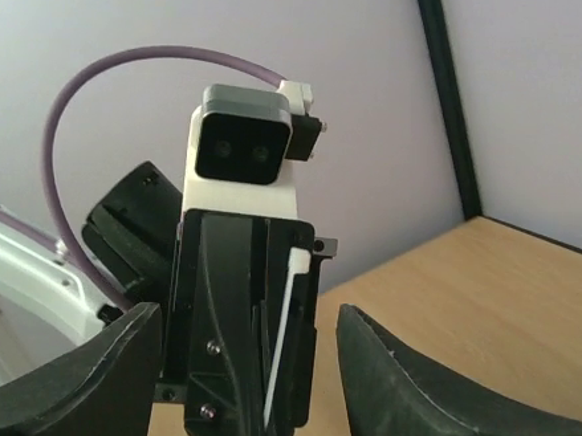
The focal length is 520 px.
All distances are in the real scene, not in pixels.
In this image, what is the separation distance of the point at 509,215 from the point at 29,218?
819 millimetres

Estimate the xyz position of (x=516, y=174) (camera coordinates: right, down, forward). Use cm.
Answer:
(38.0, -7.3, 90.5)

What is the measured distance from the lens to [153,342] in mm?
138

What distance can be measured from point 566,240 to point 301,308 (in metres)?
0.766

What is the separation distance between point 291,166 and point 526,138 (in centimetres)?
69.1

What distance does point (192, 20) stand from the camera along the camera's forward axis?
787mm

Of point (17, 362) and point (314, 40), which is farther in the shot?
point (314, 40)

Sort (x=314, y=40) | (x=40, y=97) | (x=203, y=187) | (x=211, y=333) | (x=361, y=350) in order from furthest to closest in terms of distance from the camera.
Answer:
1. (x=314, y=40)
2. (x=40, y=97)
3. (x=203, y=187)
4. (x=211, y=333)
5. (x=361, y=350)

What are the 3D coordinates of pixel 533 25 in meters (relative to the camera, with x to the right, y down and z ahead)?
(0.331, -0.262, 0.745)

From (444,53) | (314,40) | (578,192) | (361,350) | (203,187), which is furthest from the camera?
(444,53)

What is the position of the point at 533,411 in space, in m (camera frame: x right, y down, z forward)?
(0.035, 0.028, 0.075)

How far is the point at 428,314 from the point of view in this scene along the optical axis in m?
0.769

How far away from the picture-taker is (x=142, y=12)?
758mm

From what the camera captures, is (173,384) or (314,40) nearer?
(173,384)

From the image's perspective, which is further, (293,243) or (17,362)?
(17,362)

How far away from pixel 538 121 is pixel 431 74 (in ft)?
0.720

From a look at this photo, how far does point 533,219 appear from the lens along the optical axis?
911mm

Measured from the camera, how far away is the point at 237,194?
0.851 ft

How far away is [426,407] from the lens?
0.076m

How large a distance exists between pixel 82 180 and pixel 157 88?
0.183 meters

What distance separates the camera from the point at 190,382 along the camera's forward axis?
0.740 ft

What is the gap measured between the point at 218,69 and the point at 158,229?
565mm

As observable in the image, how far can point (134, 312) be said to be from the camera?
133mm
